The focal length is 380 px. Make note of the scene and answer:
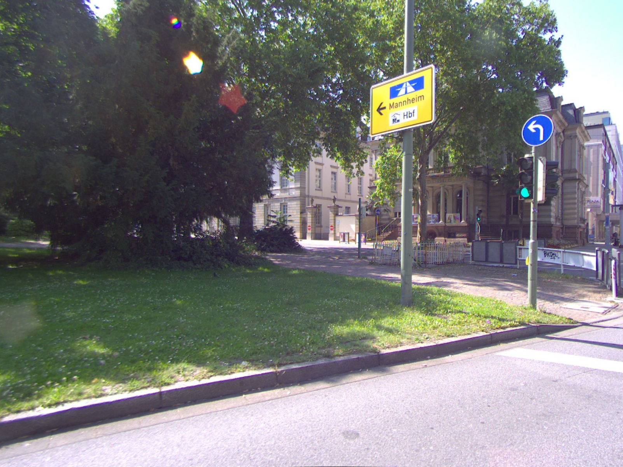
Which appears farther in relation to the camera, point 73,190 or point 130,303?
point 73,190

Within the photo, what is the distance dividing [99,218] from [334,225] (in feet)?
110

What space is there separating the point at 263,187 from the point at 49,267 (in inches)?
254

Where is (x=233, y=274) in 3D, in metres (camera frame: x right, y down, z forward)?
(-2.10, 1.09, 10.65)

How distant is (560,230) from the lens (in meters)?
38.0

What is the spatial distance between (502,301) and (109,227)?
1015 cm

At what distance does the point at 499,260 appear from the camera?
51.7ft

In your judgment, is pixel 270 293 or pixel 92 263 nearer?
pixel 270 293

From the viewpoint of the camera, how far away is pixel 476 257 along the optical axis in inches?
654

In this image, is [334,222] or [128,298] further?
[334,222]

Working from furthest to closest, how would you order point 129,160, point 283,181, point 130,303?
point 283,181, point 129,160, point 130,303

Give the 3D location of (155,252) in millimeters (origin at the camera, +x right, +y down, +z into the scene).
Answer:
(-4730, 560, 12093)

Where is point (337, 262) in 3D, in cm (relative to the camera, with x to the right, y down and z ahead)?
(108, 114, 1577)

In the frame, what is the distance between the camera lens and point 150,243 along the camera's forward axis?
40.0ft

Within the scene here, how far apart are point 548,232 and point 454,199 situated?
899 cm

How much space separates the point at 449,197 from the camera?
125ft

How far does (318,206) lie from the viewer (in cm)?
5316

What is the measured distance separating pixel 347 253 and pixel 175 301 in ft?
49.6

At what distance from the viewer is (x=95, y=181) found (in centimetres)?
940

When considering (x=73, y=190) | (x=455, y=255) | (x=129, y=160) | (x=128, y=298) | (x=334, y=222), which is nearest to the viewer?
(x=128, y=298)

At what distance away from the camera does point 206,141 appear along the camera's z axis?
1362 centimetres

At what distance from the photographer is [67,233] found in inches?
581

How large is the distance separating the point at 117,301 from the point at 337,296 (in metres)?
4.00
